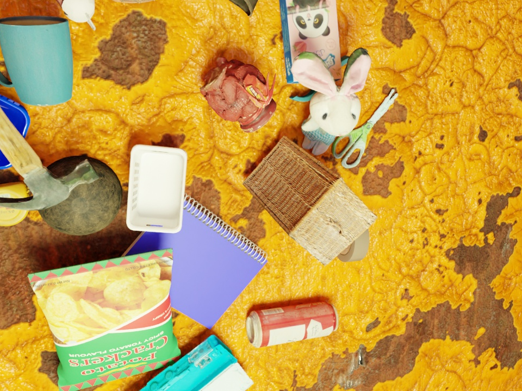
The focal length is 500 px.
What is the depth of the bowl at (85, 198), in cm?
73.1
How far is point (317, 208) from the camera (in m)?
0.750
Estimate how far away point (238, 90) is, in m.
0.716
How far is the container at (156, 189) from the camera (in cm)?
76.4
